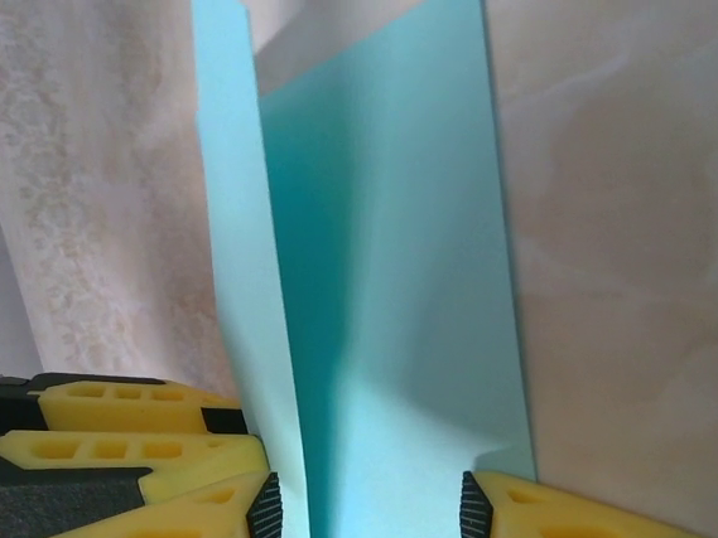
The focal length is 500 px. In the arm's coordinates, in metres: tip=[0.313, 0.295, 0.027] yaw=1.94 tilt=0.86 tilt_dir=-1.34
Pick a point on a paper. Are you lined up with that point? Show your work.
Paper: at (381, 145)
Going straight down, the gripper lands at: (431, 458)
Gap right in the image ~ -0.016 m
Gap up in the image ~ 0.062 m
Image right, in the arm's axes = (cos(yaw), sin(yaw)) = (cos(1.94), sin(1.94)) = (-0.361, 0.933)
Image up, in the arm's axes = (-sin(yaw), cos(yaw)) = (-0.933, -0.361)
Move = gap right * image right + gap up * image up = -0.016 * (-0.361, 0.933) + 0.062 * (-0.933, -0.361) = (-0.052, -0.037) m
New position = tip + move = (0.313, 0.295) + (-0.052, -0.037) = (0.261, 0.258) m
Length of the move = sqrt((-0.052)**2 + (-0.037)**2) = 0.064 m
Lined up (within 0.02 m)? 0.064 >= 0.02, so no
